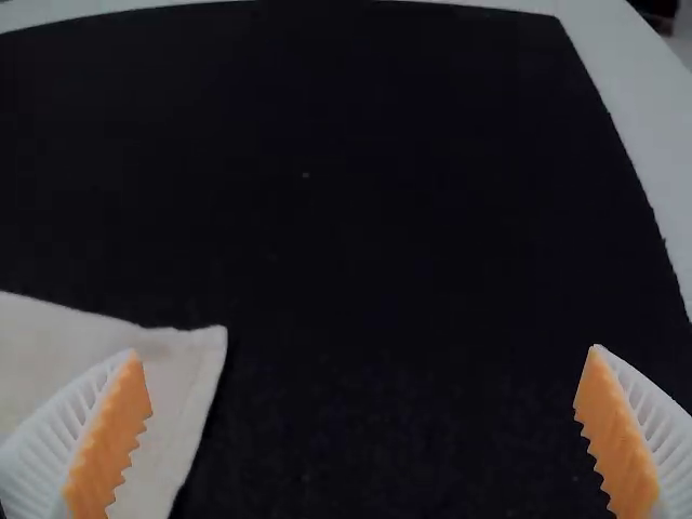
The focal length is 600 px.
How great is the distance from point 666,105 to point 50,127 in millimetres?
604

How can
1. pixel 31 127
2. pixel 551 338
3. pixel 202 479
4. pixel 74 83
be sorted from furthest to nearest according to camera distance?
1. pixel 74 83
2. pixel 31 127
3. pixel 551 338
4. pixel 202 479

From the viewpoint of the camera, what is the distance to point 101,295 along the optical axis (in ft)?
1.066

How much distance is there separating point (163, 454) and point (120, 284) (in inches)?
4.70

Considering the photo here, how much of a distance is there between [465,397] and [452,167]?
0.611 ft

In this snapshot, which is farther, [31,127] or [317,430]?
[31,127]

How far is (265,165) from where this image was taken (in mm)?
410

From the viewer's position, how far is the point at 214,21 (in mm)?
611

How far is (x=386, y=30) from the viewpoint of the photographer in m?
0.581

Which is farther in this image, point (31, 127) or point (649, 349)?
point (31, 127)

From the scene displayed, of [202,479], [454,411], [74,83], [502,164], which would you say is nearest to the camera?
[202,479]

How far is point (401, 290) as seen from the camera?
1.081 feet

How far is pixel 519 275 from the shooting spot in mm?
338

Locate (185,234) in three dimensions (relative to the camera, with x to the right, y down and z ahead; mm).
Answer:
(-105, -23, 361)

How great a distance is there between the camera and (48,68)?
55.7cm

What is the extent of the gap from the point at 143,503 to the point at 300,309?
136 mm

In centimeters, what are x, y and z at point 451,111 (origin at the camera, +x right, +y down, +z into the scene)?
(7.8, -12.8, 46.3)

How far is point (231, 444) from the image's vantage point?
0.262m

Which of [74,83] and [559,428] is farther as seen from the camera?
[74,83]

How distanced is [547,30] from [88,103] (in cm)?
50.4

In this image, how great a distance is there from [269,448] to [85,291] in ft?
0.510

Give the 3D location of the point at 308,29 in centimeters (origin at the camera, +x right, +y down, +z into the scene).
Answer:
(-4.7, -25.3, 58.2)

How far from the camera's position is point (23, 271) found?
33.8 cm
